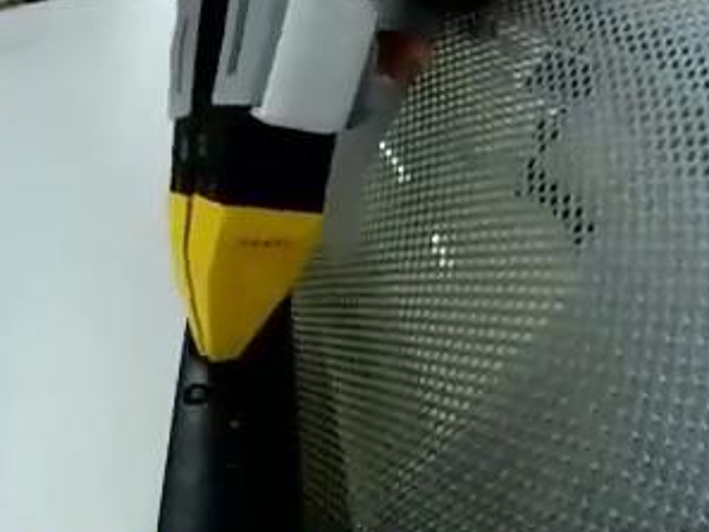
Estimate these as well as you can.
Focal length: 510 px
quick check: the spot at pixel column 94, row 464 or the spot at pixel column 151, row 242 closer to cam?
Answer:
the spot at pixel column 94, row 464
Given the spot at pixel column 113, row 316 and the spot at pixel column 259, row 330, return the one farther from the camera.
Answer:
the spot at pixel column 113, row 316
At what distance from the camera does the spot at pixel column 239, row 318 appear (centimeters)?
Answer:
11.9 cm
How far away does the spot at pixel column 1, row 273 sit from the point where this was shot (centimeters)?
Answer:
18.9 cm
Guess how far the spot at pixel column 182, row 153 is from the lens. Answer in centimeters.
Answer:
12.4 cm
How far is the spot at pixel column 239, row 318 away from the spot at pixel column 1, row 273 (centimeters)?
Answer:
14.9 cm
